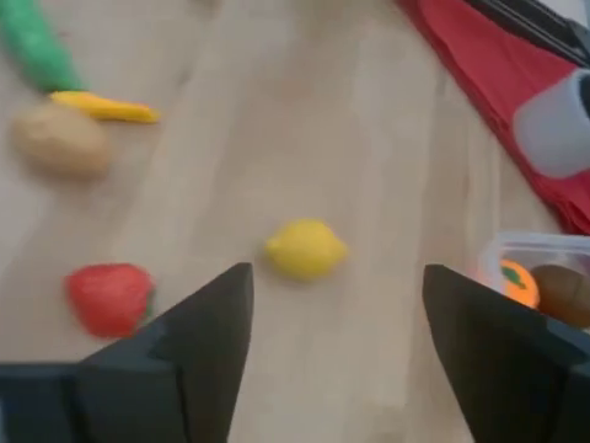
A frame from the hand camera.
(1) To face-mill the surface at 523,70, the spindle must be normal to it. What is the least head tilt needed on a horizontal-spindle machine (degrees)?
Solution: 87
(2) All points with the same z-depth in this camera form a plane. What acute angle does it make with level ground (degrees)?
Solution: 30
